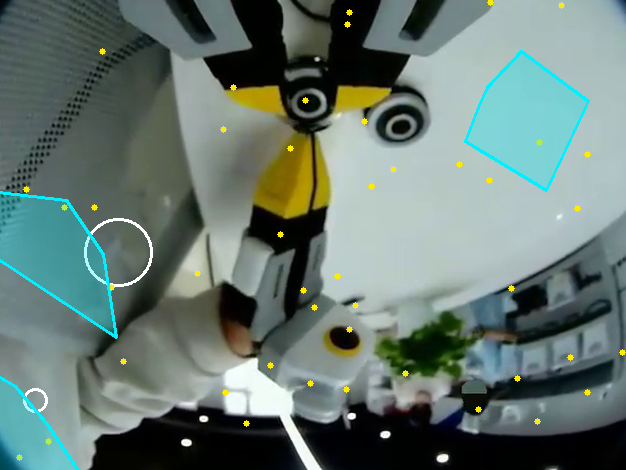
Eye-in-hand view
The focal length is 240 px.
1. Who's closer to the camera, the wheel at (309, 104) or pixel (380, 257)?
the wheel at (309, 104)
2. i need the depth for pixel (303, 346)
about 146 mm
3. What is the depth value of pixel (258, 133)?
about 156 mm
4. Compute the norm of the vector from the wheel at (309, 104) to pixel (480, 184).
about 205 mm
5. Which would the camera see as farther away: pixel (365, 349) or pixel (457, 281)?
pixel (457, 281)
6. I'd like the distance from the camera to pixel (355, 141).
about 165 mm
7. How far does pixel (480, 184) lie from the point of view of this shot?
about 207 mm
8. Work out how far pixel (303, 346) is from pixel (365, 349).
about 44 mm
